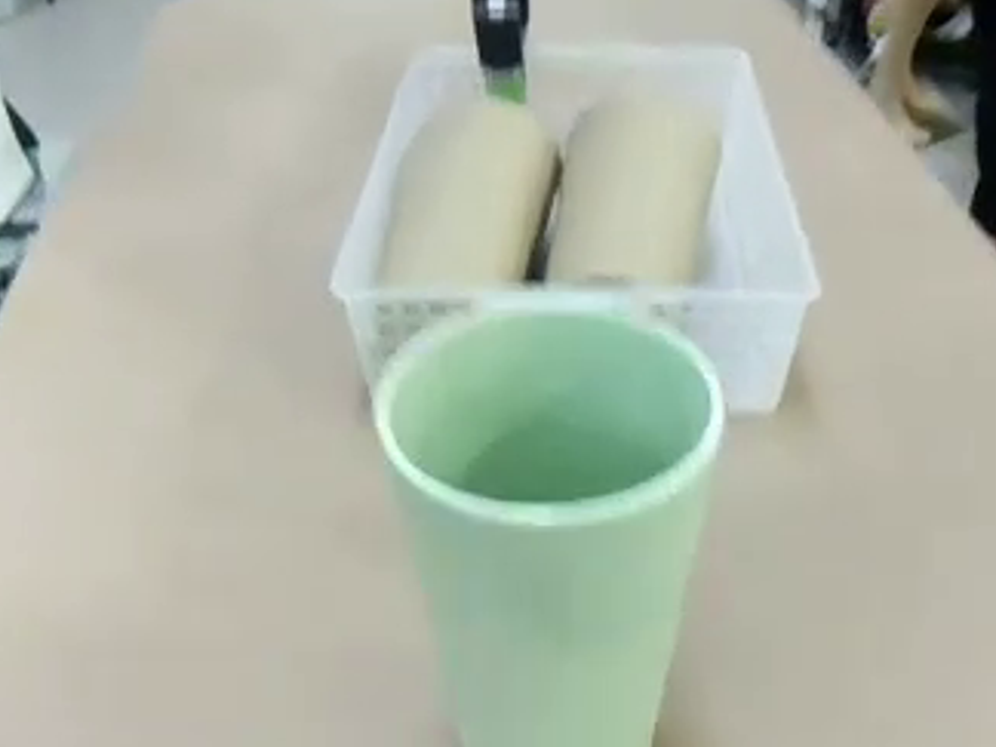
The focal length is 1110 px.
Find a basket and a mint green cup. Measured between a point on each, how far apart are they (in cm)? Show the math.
Basket: pixel (742, 312), depth ≈ 46.8 cm
Mint green cup: pixel (551, 434), depth ≈ 32.5 cm
Difference across the image ≈ 9.6 cm
Depth difference = 46.8 - 32.5 = 14.3 cm
Straight-line distance = sqrt(difference across the image^2 + depth difference^2) = sqrt(9.6^2 + 14.3^2) = 17.2 cm
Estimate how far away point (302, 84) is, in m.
0.81
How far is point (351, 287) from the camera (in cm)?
47.4
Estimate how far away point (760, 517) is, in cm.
46.9
